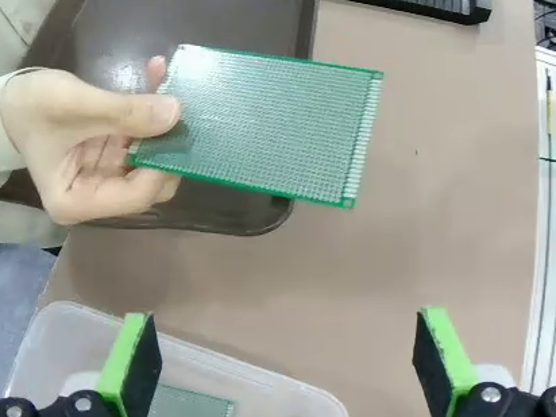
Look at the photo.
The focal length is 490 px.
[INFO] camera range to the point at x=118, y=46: 20in
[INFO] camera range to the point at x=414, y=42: 29in
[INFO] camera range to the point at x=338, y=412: 16in
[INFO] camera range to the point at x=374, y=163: 25in
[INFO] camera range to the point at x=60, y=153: 11in
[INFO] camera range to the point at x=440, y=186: 25in
